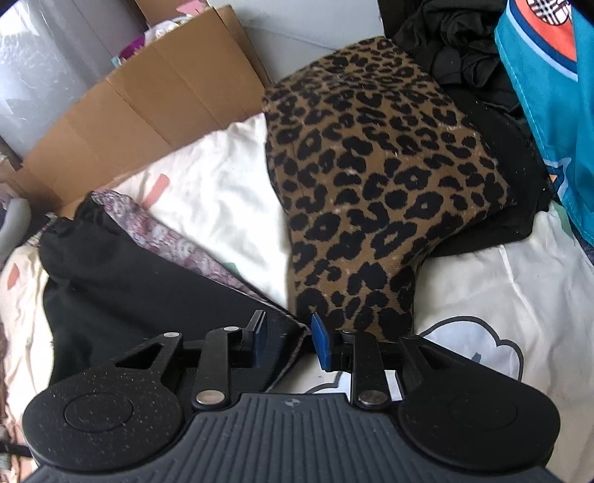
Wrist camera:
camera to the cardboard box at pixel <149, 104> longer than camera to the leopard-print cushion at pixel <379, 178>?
Yes.

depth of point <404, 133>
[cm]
20.6 cm.

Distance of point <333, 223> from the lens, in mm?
216 mm.

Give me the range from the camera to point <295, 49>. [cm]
33.9 cm.

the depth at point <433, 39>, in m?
0.269 m.

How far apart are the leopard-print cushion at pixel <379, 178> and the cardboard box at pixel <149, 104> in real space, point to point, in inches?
16.7 in.

